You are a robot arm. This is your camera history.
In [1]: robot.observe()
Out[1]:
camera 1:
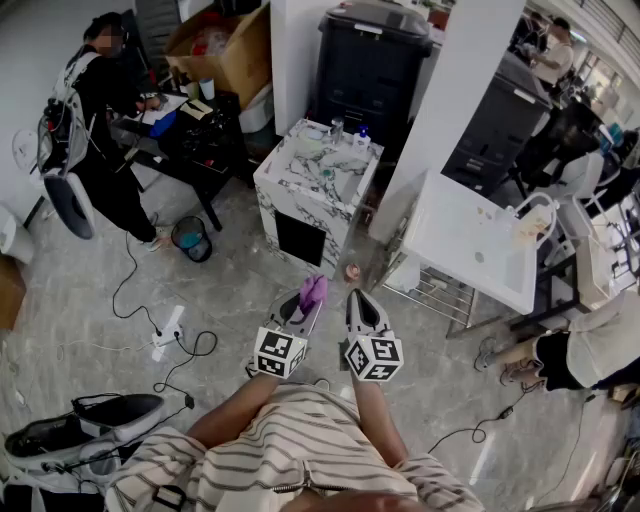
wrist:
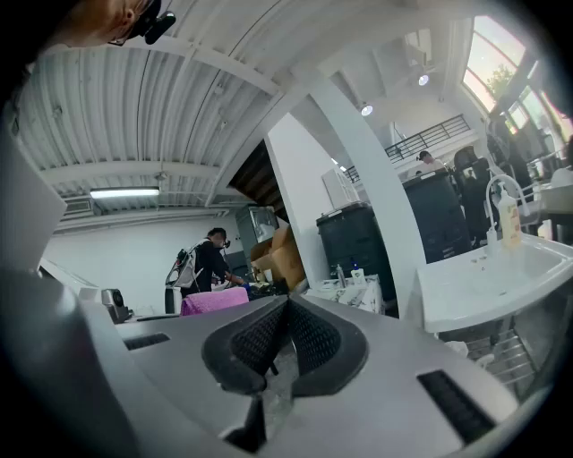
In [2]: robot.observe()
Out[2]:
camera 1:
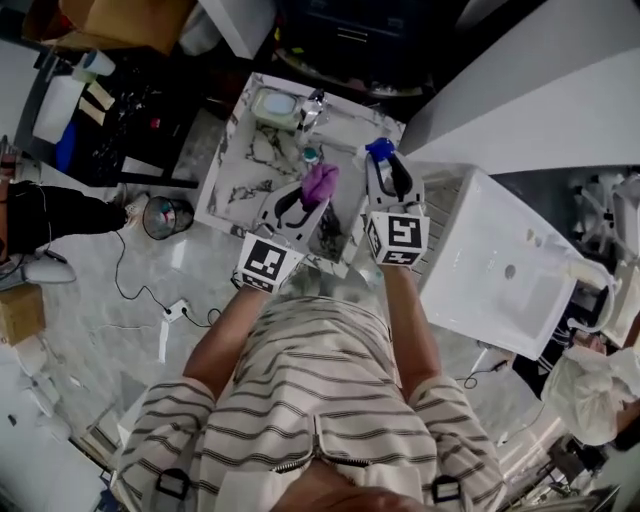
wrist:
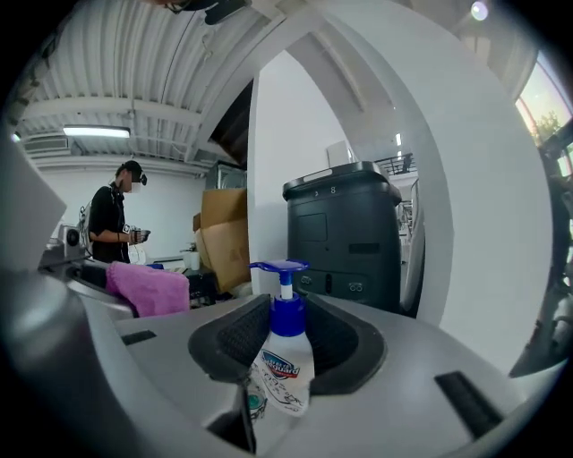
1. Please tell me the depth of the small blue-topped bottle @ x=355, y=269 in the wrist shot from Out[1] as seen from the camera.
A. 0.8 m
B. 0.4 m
A. 0.8 m
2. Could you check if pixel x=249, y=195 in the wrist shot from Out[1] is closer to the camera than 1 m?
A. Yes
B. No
B. No
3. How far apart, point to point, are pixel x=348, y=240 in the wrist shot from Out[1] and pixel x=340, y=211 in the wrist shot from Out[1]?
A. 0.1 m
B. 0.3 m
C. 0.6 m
B. 0.3 m
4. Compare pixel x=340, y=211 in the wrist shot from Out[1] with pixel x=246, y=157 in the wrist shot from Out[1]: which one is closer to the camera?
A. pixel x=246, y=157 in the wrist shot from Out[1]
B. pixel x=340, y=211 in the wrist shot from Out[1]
B. pixel x=340, y=211 in the wrist shot from Out[1]
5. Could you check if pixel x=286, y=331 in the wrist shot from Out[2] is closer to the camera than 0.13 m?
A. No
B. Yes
B. Yes
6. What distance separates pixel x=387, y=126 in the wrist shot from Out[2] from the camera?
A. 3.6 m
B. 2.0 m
A. 3.6 m
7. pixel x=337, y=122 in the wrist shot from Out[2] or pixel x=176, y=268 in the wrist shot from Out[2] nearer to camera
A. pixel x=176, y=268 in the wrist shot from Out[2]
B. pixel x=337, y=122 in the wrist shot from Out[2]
A. pixel x=176, y=268 in the wrist shot from Out[2]
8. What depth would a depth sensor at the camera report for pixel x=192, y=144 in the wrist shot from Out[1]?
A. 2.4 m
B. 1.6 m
B. 1.6 m
